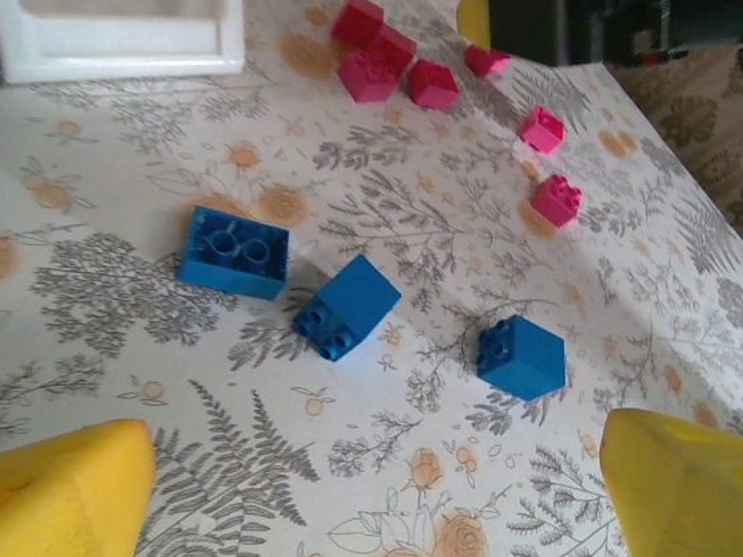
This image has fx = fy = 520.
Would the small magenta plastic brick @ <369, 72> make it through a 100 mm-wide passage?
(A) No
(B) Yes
B
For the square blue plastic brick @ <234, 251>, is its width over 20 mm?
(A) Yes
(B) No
A
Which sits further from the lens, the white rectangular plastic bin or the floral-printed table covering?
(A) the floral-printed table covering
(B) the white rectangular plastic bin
B
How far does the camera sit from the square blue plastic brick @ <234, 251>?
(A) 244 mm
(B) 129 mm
A
